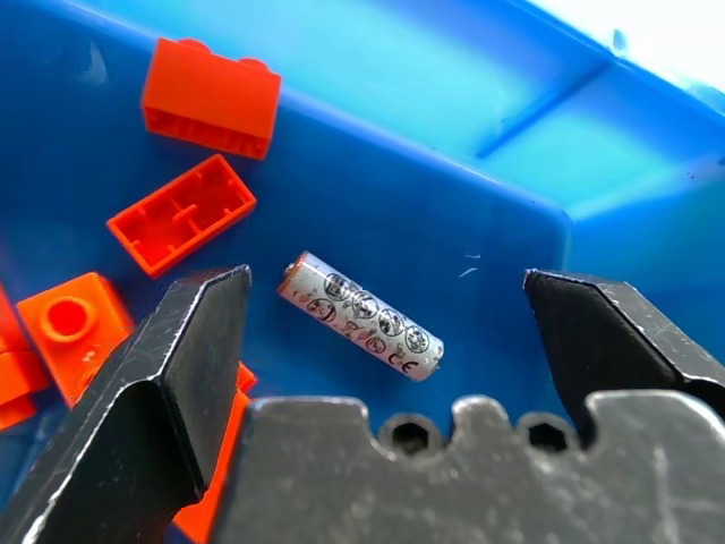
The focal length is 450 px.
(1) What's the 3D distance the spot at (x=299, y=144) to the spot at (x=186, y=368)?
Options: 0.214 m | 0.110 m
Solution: 0.110 m
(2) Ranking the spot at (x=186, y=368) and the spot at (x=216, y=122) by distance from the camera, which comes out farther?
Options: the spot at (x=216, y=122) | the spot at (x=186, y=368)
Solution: the spot at (x=216, y=122)
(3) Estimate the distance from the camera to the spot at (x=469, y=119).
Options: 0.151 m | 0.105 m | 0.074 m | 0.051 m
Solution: 0.151 m
